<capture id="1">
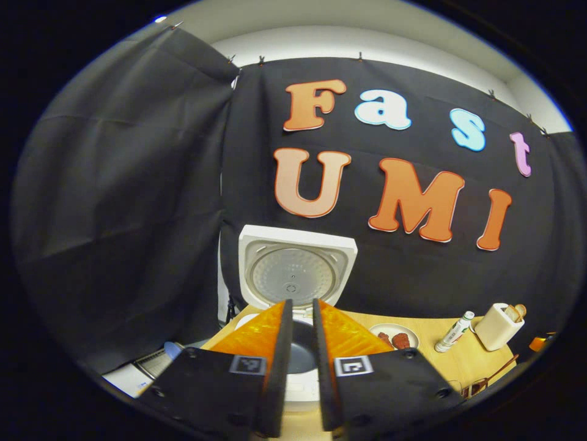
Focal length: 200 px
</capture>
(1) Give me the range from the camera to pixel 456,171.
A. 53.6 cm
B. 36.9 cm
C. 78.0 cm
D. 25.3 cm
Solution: A. 53.6 cm
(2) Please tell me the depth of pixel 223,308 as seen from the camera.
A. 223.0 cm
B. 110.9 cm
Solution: B. 110.9 cm
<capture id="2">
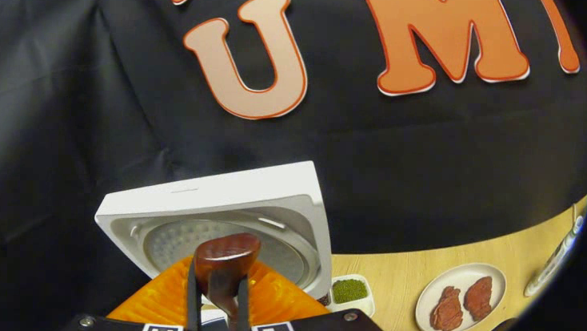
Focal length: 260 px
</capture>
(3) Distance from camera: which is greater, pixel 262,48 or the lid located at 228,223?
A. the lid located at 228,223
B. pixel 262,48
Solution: B. pixel 262,48
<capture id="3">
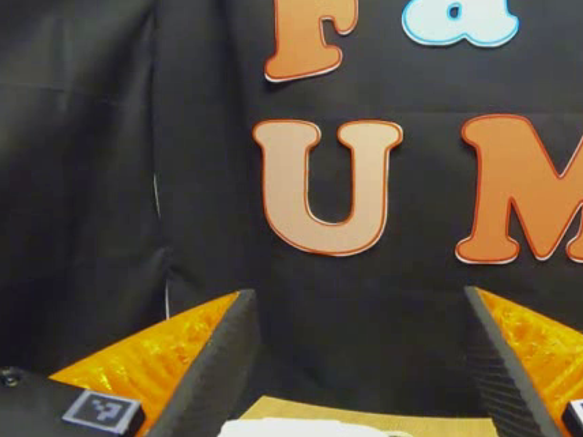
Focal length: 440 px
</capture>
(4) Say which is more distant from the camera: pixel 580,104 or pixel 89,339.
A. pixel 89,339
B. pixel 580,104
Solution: A. pixel 89,339
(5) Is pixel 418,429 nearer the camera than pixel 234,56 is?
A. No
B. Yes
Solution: B. Yes
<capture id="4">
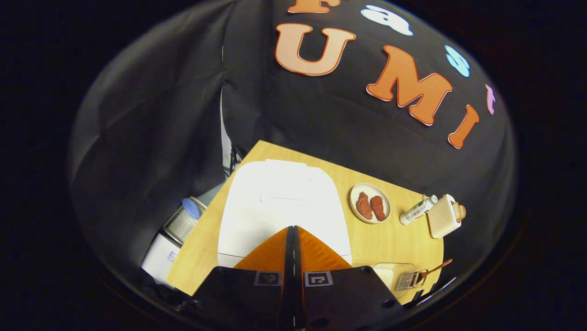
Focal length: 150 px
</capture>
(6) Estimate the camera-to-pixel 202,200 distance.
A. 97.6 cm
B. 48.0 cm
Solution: A. 97.6 cm
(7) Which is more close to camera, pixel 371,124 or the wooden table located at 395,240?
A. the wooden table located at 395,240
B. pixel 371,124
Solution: A. the wooden table located at 395,240
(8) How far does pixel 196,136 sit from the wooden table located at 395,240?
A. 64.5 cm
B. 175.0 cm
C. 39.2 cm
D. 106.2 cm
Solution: D. 106.2 cm
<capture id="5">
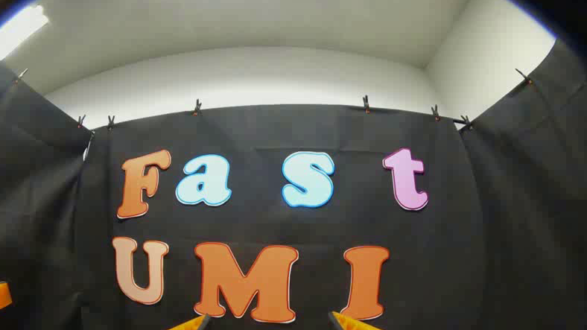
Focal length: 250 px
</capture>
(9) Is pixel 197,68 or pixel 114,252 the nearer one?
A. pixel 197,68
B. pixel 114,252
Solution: B. pixel 114,252
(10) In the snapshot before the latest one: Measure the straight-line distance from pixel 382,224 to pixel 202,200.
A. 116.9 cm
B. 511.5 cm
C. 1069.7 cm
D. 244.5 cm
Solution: A. 116.9 cm
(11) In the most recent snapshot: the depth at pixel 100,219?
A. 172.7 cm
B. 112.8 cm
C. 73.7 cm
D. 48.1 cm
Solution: C. 73.7 cm
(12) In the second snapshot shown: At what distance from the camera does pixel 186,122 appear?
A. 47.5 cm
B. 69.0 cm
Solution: B. 69.0 cm
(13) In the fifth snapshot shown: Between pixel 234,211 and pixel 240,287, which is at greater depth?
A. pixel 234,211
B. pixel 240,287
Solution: A. pixel 234,211
